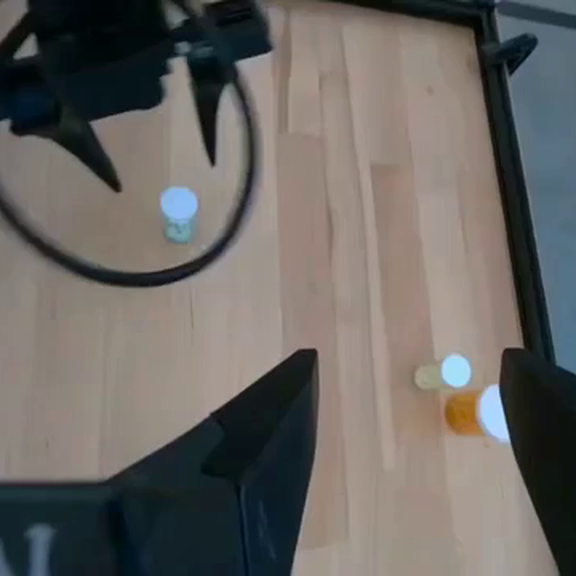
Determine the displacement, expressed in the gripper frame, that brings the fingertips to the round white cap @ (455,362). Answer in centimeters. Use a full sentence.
Measured from the fingertips in the gripper frame, the round white cap @ (455,362) lies 7.2 centimeters to the right, 15.0 centimeters down and 27.8 centimeters forward.
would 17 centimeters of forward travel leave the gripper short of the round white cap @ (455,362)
yes
